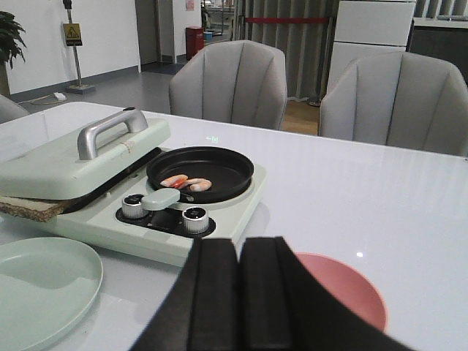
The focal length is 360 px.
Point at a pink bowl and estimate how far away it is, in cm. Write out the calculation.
Location: (344, 281)
Opposite edges: (308, 253), (386, 317)
Span in the image = √((386 - 308)² + (317 - 253)²) = 101 px
Physical span ≈ 10.0 cm
Distance = focal length × physical span / span in the image = 360 × 10.0 / 101 = 35.6 cm
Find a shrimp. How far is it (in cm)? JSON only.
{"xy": [176, 180], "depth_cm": 51.8}
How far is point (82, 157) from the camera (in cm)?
47.2
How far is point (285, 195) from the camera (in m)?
0.642
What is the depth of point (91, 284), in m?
0.425
